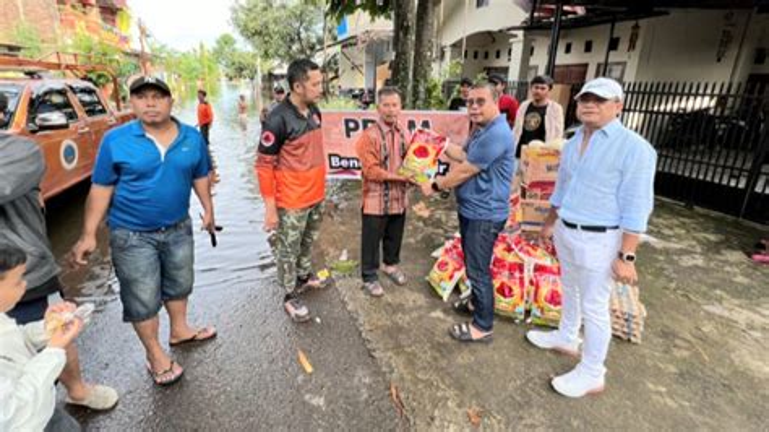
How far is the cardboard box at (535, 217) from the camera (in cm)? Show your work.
Opposite edges: (535, 199), (535, 231)
Real span ≈ 29.4 cm
Span in the image = 231 - 199 = 32 px
Focal length ≈ 410 px
Distance from the camera = focal length × real span / span in the image = 410 × 29.4 / 32 = 376.7 cm
